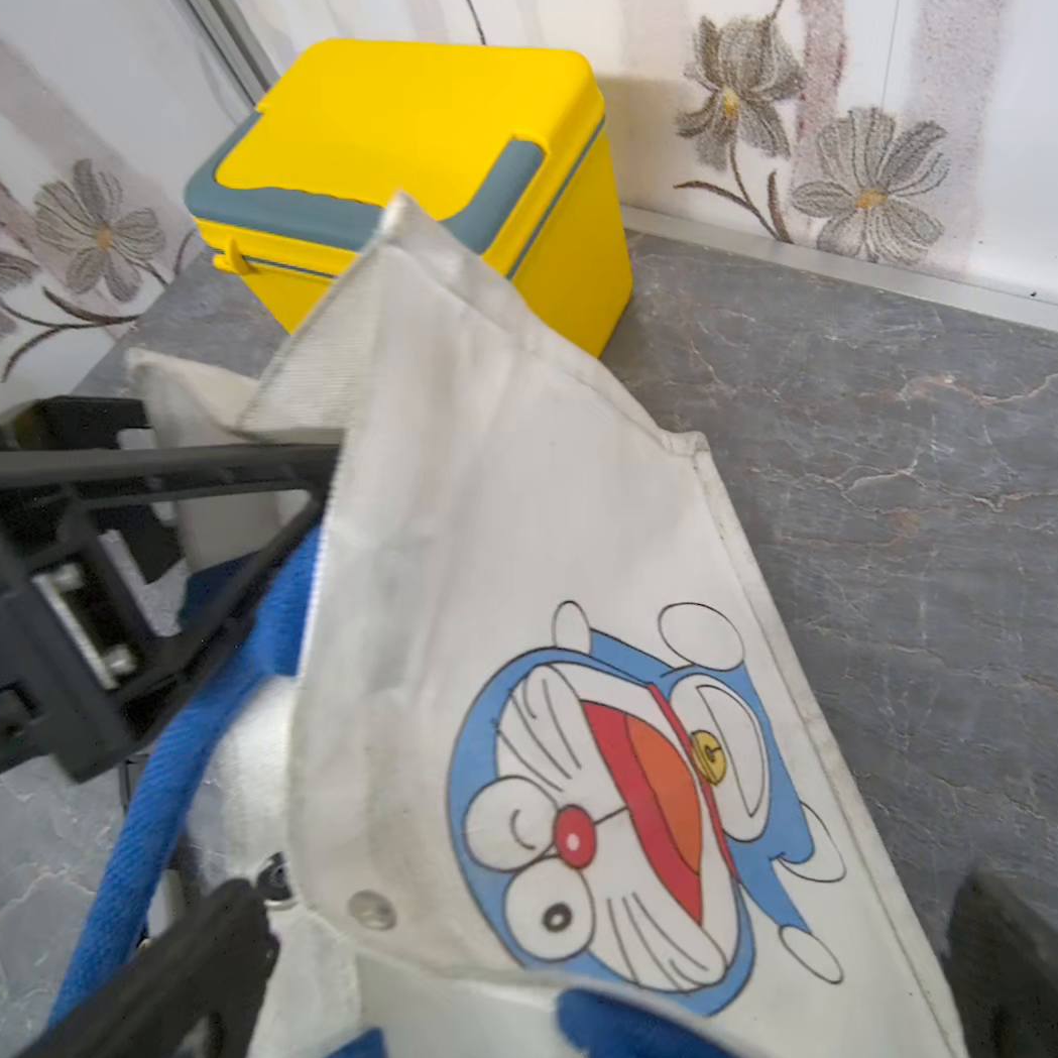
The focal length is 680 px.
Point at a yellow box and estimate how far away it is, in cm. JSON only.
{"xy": [463, 126], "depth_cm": 35.5}
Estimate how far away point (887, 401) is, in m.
0.409
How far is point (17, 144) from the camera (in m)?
0.558
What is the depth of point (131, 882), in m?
0.162
